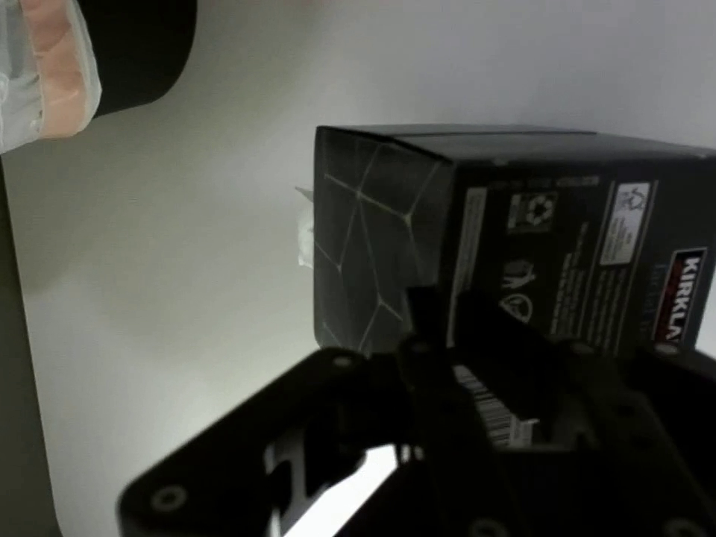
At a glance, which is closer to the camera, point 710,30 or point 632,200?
point 632,200

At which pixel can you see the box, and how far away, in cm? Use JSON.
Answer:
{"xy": [551, 217], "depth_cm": 16.8}

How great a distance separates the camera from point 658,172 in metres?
0.17

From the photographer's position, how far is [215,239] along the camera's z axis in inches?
17.85

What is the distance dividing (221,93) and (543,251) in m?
0.31

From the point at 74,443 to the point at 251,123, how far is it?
0.55 meters

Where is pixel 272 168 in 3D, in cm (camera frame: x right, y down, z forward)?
(-6.2, -7.3, 39.7)

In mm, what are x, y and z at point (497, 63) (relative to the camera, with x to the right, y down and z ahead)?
(73, -109, 292)

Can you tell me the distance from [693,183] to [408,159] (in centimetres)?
9.1

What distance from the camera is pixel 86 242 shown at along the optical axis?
0.56 meters

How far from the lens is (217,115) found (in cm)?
41.4

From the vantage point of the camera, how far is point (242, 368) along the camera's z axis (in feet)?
1.57

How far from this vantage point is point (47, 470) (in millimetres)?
761

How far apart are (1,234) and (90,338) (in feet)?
0.56

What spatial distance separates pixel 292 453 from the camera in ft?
0.34

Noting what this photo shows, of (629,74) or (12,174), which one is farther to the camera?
(12,174)

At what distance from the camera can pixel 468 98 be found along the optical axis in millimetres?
306

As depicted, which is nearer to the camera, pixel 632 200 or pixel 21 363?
pixel 632 200
